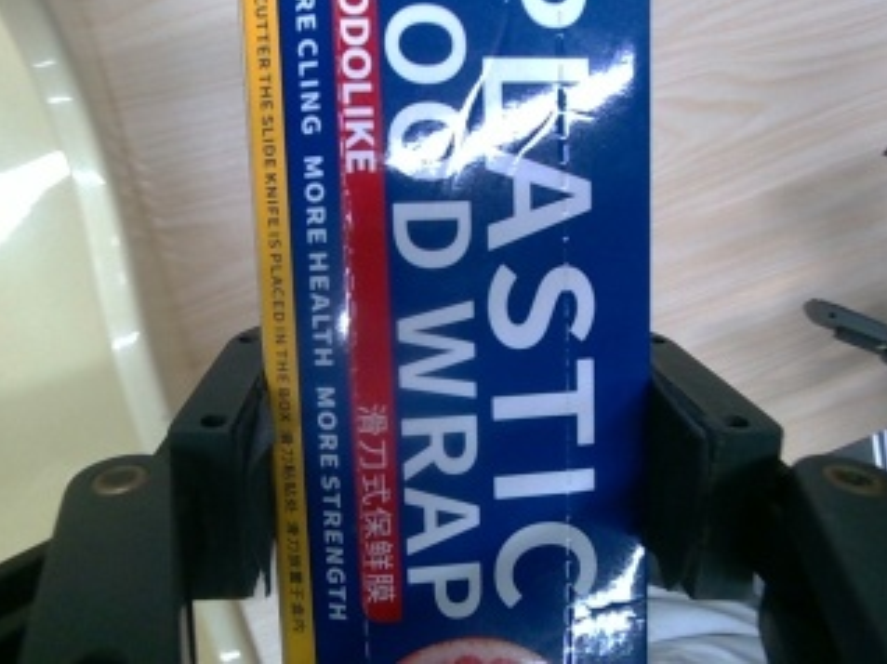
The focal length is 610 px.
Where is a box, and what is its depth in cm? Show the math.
Position in the image: (447, 110)
Endpoints: (263, 329), (645, 329)
Size in the image = 645 - 263 = 382 px
Real size: about 5.2 cm
Distance from the camera = focal length * real size / size in the image = 610 * 5.2 / 382 = 8.3 cm
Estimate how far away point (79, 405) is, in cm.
30.4
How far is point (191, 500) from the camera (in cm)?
7.2
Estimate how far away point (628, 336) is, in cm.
8.4
